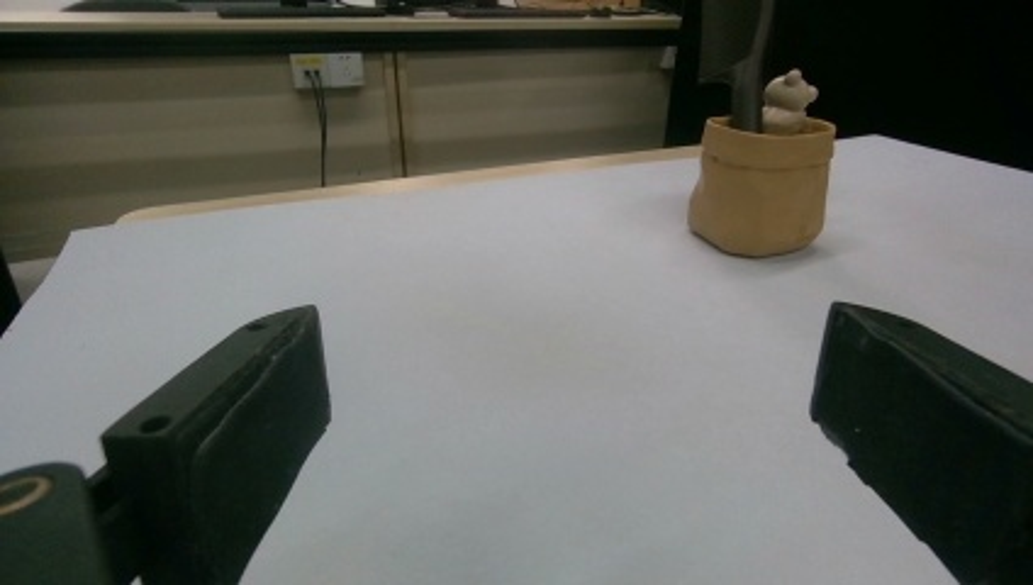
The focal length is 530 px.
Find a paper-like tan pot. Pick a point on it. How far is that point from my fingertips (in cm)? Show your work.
Where the fingertips would meet: pixel (562, 327), depth ≈ 11.4 cm
Paper-like tan pot: pixel (761, 188), depth ≈ 31.1 cm
Forward = object depth - fingertip depth = 31.1 - 11.4 = 19.7 cm
Right of the fingertips ≈ 13.5 cm
Down from the fingertips ≈ -6.9 cm
Total distance = sqrt(forward^2 + right^2 + down^2) = sqrt(19.7^2 + 13.5^2 + (-6.9)^2) = 24.9 cm
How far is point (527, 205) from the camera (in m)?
0.41
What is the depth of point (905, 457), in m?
0.07
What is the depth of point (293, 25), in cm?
121.7
